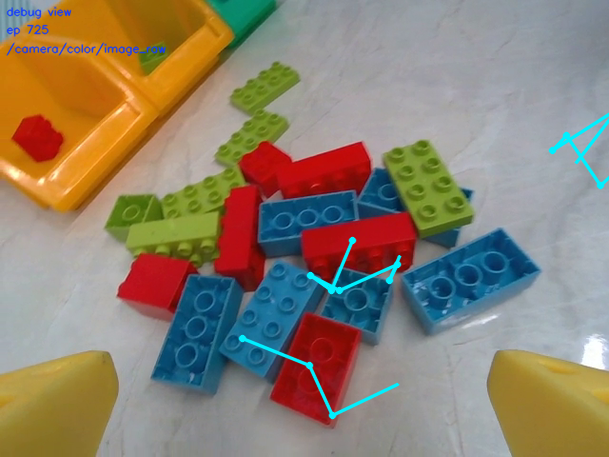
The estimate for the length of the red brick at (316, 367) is 47mm.
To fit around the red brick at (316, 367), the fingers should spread 33mm.
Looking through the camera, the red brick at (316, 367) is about 188mm away.
